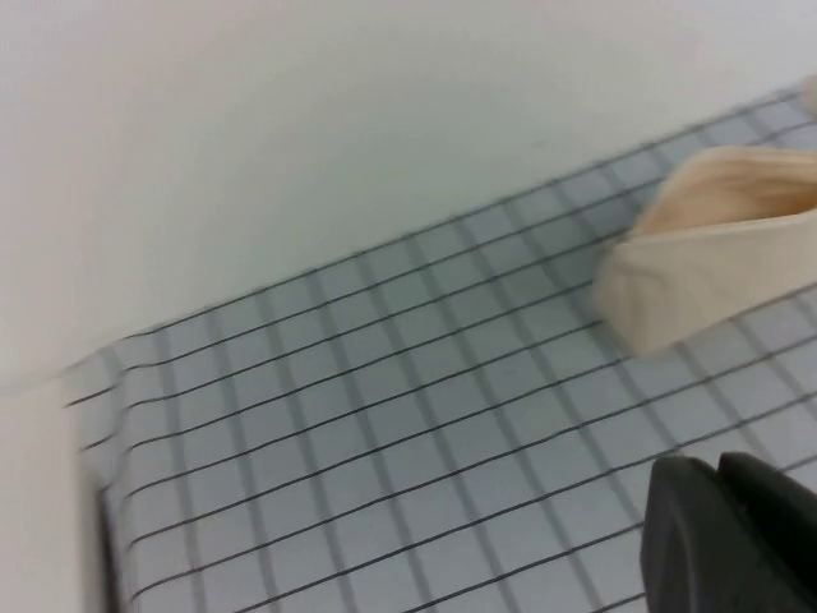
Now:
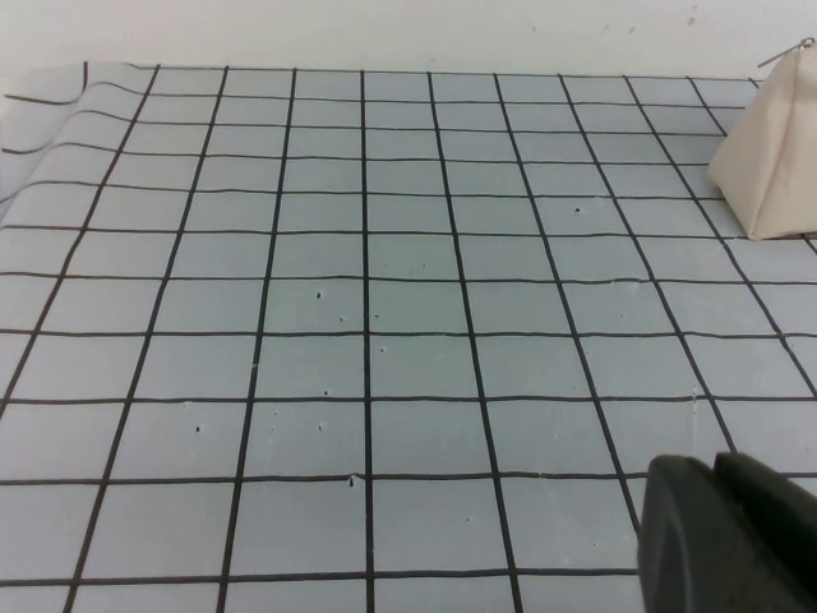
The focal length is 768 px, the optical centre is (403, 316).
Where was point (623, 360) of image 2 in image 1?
[570, 511]
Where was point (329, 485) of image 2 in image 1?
out of view
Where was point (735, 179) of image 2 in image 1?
[611, 314]
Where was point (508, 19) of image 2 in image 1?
[409, 200]
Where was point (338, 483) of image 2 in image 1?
out of view
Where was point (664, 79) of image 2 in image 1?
[542, 190]
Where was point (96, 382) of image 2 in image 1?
out of view
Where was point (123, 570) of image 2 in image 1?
out of view
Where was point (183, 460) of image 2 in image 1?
out of view
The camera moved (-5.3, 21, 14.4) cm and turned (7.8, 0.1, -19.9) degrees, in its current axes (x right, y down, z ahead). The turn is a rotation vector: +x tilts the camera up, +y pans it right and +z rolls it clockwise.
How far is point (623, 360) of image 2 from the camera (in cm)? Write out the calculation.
Same point in image 1: (570, 511)
Lens distortion: small
Corrected for the turn = (570, 511) rotated by (-7.8, -0.1, 19.9) degrees = (478, 673)
Parallax in y = 673 - 360 = 313 px
Pixels from centre = 673 - 316 = 357 px
Depth = (focal length * move down - pixels from centre * move ahead) / parallax = (768 * 21 - 357 * 14.4) / 313 = (16128 - 5140.8) / 313 = 10987.2 / 313 = 35.1 cm
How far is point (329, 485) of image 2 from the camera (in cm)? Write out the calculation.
Same point in image 1: out of view, so can't triangulate
Depth ~ 29.6 cm
